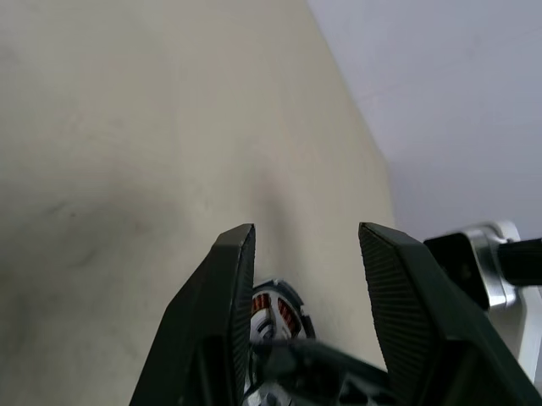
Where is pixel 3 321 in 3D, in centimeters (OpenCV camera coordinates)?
(-7.7, 3.4, 9.5)

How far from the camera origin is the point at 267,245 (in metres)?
0.236

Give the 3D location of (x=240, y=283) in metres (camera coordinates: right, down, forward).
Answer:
(-0.007, 0.017, 0.073)

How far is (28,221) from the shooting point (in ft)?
0.351

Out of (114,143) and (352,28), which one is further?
(352,28)

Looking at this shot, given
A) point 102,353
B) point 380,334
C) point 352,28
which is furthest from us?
point 352,28

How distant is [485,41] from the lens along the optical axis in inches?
23.78

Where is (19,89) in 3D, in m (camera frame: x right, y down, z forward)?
(-0.089, -0.041, 0.115)

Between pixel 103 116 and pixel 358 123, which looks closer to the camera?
pixel 103 116

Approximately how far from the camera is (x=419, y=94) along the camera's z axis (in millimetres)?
705

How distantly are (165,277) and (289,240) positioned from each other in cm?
13.6

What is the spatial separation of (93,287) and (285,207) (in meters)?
0.178

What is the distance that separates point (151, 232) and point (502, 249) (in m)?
0.168

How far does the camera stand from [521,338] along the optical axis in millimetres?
151

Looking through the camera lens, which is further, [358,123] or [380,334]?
[358,123]

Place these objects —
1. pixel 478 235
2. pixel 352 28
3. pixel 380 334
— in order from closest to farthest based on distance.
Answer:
1. pixel 380 334
2. pixel 478 235
3. pixel 352 28

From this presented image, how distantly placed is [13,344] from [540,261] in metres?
0.203

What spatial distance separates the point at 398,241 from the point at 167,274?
0.344ft

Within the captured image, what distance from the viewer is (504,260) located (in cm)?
16.1

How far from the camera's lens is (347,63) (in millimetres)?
658

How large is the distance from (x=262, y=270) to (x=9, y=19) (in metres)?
0.177

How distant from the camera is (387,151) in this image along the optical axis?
83.5 centimetres

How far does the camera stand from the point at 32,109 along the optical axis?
11.7 centimetres
